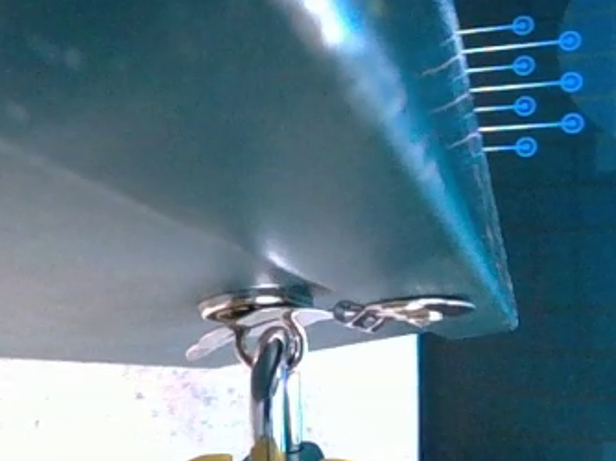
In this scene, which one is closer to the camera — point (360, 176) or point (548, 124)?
point (360, 176)

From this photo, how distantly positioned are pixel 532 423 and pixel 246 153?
64.6 cm

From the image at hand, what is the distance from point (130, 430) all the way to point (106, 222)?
0.134 metres

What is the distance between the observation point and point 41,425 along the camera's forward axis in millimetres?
151

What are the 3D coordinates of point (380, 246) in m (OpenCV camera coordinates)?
(0.008, 0.002, 0.081)

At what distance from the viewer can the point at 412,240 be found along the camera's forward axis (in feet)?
0.263

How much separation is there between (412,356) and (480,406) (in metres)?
0.120

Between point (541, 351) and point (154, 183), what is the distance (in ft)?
2.083

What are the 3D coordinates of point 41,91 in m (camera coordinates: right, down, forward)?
(-0.017, -0.009, 0.045)

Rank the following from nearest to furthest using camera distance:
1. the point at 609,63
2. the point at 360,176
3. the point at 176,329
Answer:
the point at 360,176
the point at 176,329
the point at 609,63

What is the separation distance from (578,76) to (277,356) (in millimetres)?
627

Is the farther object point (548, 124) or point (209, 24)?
point (548, 124)

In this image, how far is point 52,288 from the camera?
3.26 inches

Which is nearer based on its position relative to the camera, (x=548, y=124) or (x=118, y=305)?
(x=118, y=305)

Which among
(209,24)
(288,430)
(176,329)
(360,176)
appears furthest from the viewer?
(176,329)

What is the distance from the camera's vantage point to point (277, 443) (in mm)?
85

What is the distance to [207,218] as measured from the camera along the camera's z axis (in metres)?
0.067

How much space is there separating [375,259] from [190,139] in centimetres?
3.7

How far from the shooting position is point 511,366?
652mm

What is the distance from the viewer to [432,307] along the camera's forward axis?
0.109 metres

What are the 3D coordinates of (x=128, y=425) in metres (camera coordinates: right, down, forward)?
(-0.047, 0.051, 0.184)

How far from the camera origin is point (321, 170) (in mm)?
60

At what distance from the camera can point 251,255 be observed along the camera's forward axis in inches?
3.08
